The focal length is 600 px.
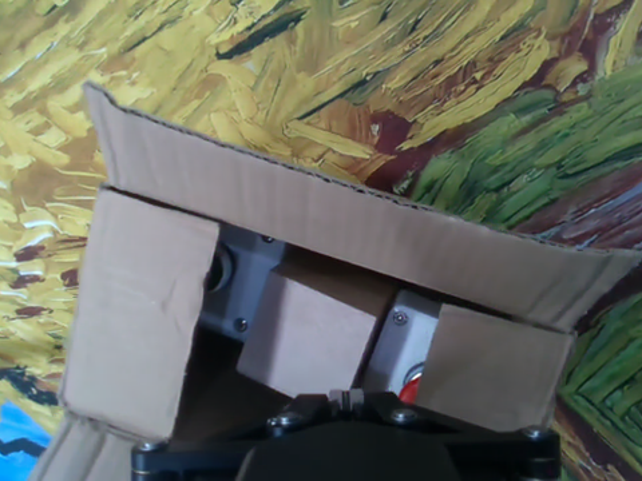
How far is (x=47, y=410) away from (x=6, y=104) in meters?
0.215

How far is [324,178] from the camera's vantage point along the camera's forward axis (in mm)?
231

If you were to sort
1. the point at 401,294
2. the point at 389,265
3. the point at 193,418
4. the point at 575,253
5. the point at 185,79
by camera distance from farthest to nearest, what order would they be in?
the point at 185,79
the point at 401,294
the point at 193,418
the point at 389,265
the point at 575,253

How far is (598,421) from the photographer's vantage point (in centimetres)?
38.4

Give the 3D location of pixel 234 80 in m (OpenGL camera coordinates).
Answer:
(-0.055, 0.102, -0.388)

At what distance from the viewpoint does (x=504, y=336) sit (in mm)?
239

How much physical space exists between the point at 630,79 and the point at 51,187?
37.7cm

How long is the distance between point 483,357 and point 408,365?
0.080 m

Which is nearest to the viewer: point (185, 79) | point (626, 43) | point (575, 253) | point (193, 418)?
point (575, 253)

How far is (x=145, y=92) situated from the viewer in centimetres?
39.9

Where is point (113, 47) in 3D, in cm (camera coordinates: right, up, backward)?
(-13.3, 12.4, -39.8)

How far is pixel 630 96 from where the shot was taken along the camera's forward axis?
35.1 cm

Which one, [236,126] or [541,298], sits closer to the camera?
[541,298]

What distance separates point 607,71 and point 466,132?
0.294 ft

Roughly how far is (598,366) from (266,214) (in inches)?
10.04

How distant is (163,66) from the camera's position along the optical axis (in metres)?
0.394

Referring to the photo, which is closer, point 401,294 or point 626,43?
point 401,294

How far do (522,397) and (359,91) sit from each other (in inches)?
8.63

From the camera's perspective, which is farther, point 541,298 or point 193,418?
point 193,418

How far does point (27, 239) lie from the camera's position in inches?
16.90

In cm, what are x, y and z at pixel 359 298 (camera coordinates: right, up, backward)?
(1.9, -2.9, -30.5)

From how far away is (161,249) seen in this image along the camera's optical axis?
26.0cm

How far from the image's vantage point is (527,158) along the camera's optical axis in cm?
36.7
